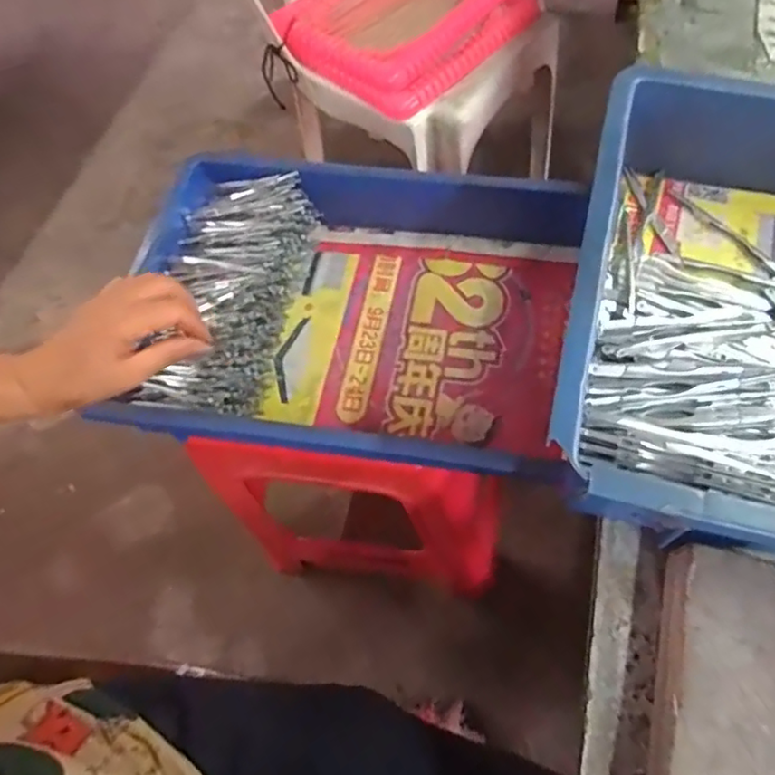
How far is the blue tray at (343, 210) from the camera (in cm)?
54.1
